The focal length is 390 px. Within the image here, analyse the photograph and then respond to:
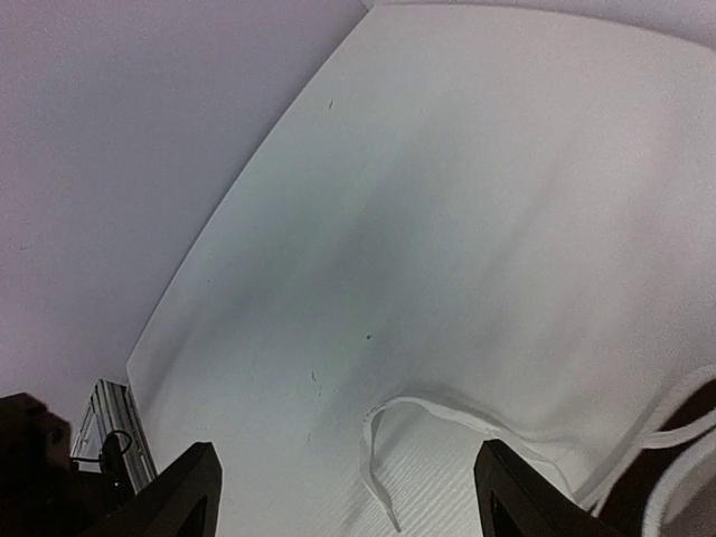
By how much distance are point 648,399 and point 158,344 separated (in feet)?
1.865

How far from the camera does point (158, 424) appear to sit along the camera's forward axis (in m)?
0.442

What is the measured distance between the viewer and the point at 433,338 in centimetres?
26.7

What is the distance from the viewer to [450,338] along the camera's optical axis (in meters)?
0.260

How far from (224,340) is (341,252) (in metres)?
0.176

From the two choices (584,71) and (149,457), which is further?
(149,457)

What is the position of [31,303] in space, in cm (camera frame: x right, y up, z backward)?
(-45.4, -4.9, -41.8)

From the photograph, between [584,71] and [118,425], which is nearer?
[584,71]

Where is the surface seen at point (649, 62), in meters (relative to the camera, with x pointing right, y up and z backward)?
(0.252, 0.174, -0.222)

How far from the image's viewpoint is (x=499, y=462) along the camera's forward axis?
0.261ft

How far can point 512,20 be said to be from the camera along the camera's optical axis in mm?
326

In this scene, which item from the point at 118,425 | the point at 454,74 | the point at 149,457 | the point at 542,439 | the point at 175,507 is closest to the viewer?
the point at 175,507

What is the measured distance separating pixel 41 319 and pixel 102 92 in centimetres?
33.3

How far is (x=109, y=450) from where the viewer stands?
0.457 metres

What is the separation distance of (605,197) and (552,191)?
0.133 feet

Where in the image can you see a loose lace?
[442,408]

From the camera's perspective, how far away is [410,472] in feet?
0.781

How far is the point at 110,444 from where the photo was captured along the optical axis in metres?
0.463
